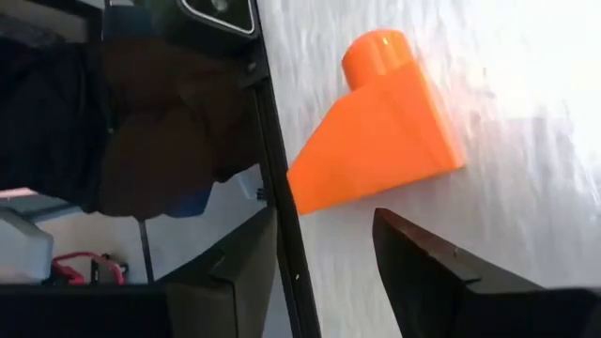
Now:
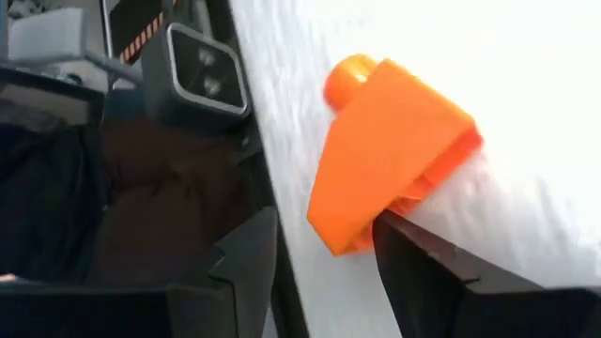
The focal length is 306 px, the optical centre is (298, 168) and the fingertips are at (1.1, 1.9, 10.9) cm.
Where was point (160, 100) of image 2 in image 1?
[165, 19]
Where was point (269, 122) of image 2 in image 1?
[277, 48]
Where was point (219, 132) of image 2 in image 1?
[225, 54]
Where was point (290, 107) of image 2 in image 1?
[299, 33]
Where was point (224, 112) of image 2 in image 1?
[231, 31]
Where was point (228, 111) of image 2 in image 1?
[235, 30]
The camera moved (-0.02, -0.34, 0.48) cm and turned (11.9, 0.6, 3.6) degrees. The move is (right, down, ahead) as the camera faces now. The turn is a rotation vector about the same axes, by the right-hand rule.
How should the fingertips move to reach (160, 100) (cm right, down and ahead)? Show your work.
Same point in image 1: (165, 19)
Lens distortion: small
Without the rotation = (165, 19) rotated by (-11.9, -0.6, -3.6) degrees = (164, 99)
Shift in x = 164 − 160 = 4 px, too small to triangulate
Depth ≈ 14.1 cm
Right of the camera = (x − centre x) × depth ÷ focal length = (160 − 298) × 14.1 ÷ 306 = -6.4 cm
Down from the camera = (y − centre y) × depth ÷ focal length = (100 − 168) × 14.1 ÷ 306 = -3.1 cm
From the fingertips = (right, down, depth) − fingertips = (-6.4, -3.1, 14.1) − (1.1, 1.9, 10.9) = (-7.5, -5.0, 3.2) cm
Between the fingers? no
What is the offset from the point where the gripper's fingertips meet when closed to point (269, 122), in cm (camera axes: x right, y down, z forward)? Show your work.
Same point in image 1: (277, 48)
Lens distortion: small
Without the rotation = (277, 48) rotated by (-11.9, -0.6, -3.6) degrees = (270, 118)
Shift in y = 118 − 122 = -4 px, too small to triangulate
Depth ≈ 17.0 cm
Right of the camera = (x − centre x) × depth ÷ focal length = (269 − 298) × 17.0 ÷ 306 = -1.6 cm
Down from the camera = (y − centre y) × depth ÷ focal length = (122 − 168) × 17.0 ÷ 306 = -2.6 cm
From the fingertips = (right, down, depth) − fingertips = (-1.6, -2.6, 17.0) − (1.1, 1.9, 10.9) = (-2.7, -4.5, 6.1) cm
Between the fingers? no
